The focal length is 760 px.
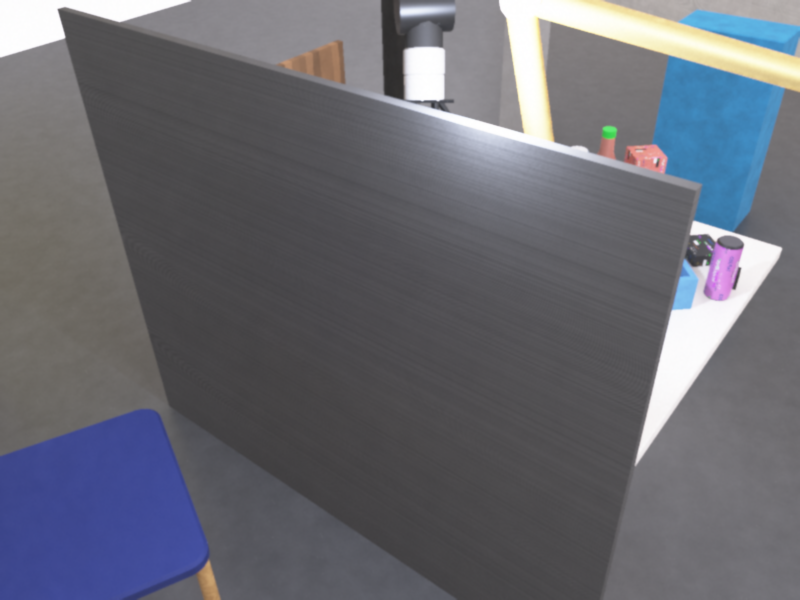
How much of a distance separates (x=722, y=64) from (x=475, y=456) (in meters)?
0.790

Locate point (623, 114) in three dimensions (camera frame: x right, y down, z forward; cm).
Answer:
(115.8, -96.1, 393.8)

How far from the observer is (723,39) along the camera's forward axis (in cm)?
111.1

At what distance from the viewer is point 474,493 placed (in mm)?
1497

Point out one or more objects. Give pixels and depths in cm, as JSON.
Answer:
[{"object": "box", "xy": [700, 250], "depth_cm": 168.5}]

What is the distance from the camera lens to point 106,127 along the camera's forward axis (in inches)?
67.10

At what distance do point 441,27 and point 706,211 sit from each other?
2.036 meters

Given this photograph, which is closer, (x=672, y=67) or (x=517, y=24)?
(x=517, y=24)

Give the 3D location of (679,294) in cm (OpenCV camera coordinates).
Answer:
(56.5, -1.1, 153.7)

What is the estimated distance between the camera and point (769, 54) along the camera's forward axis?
3.656ft

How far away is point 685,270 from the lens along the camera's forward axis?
5.080 ft

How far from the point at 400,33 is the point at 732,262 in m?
0.794

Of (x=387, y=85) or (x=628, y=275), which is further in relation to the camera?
(x=387, y=85)

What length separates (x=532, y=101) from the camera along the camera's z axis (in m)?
1.179

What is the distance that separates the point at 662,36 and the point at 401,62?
0.616 m

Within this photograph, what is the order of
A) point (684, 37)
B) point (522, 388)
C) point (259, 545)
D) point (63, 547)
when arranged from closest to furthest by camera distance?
1. point (684, 37)
2. point (522, 388)
3. point (63, 547)
4. point (259, 545)

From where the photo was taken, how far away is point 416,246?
1.254 metres

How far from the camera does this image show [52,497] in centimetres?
143.4
